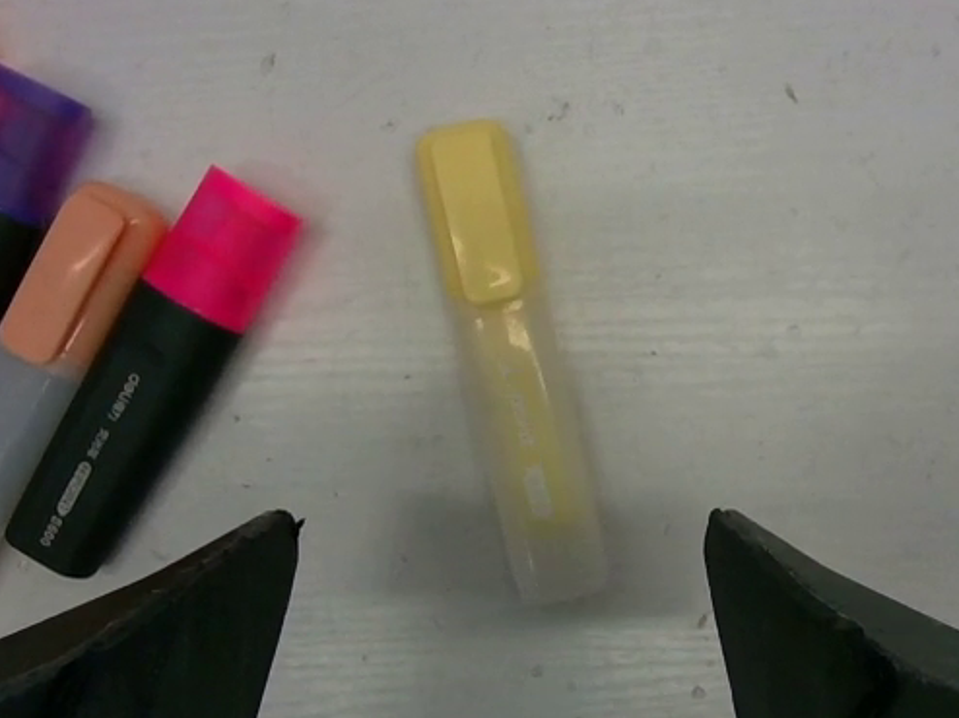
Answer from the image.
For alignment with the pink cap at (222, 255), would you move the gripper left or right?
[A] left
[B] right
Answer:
A
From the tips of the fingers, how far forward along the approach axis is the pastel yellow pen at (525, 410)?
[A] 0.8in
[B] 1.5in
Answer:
B
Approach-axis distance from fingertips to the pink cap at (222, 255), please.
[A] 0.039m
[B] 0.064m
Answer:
B
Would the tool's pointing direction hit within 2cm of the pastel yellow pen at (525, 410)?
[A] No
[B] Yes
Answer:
B
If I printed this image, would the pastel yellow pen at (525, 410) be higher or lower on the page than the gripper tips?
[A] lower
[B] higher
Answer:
B
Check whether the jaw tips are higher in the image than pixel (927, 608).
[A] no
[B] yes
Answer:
B
